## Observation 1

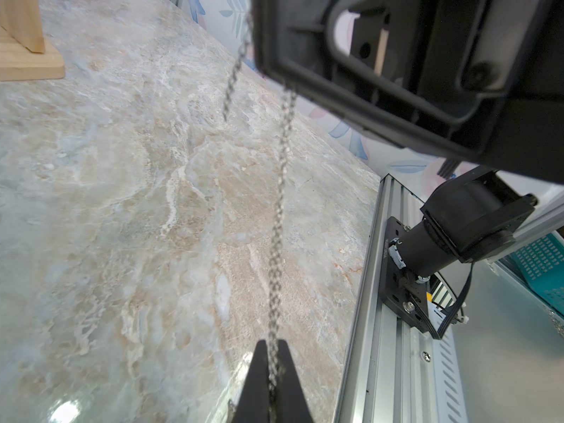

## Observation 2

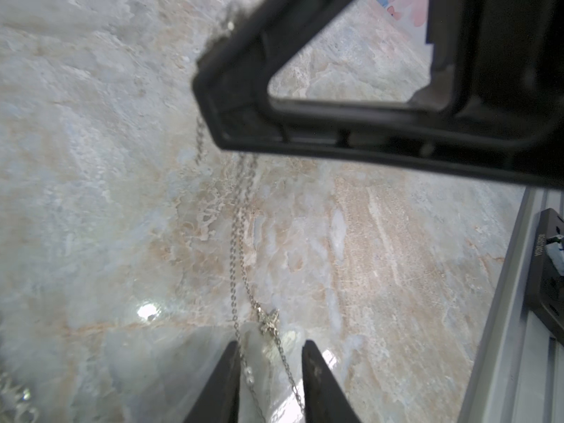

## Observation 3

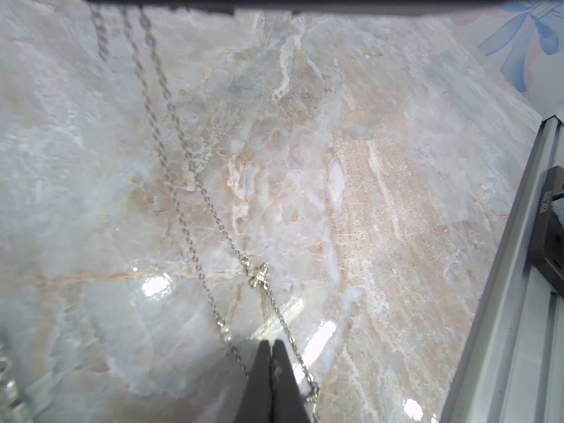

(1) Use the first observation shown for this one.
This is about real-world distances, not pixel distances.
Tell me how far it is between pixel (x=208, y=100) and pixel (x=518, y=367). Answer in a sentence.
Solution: A string stretched from pixel (x=208, y=100) to pixel (x=518, y=367) would measure 595 mm.
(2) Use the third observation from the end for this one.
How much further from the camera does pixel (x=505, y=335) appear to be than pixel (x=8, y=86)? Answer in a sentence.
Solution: The distance from the camera to pixel (x=505, y=335) exceeds that to pixel (x=8, y=86) by 178 mm.
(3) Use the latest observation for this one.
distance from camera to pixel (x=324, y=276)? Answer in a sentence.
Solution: The estimated depth of pixel (x=324, y=276) from the camera is 127 mm.
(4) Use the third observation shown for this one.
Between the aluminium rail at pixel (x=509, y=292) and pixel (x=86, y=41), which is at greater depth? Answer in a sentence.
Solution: Of the aluminium rail at pixel (x=509, y=292) and pixel (x=86, y=41), the more remote from the camera is the aluminium rail at pixel (x=509, y=292).
